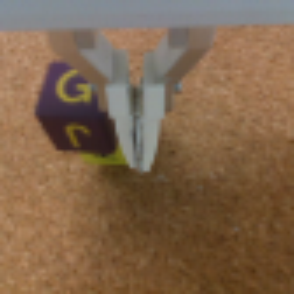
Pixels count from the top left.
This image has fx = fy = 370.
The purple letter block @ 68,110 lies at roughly 6.9 inches from the camera.
